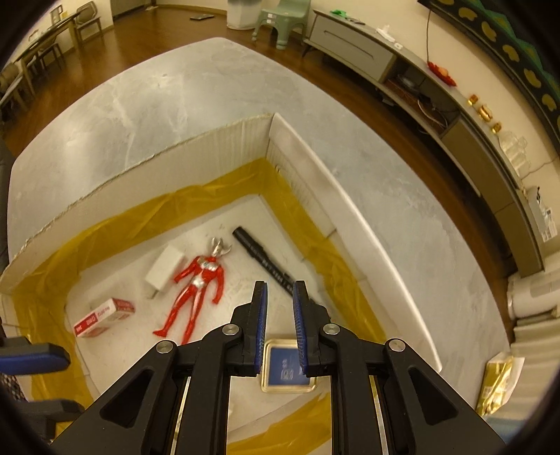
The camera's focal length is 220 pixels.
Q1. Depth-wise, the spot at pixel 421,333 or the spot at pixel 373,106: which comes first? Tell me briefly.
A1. The spot at pixel 421,333, by the look of it.

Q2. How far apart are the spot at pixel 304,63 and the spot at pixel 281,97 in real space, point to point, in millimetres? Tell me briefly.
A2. ~1325mm

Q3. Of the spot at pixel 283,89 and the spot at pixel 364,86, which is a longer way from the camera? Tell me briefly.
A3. The more distant is the spot at pixel 364,86.

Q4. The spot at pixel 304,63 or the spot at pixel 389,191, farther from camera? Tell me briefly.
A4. The spot at pixel 304,63 is further.

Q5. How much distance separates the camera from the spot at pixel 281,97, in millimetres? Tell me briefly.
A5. It's roughly 324mm from the lens.

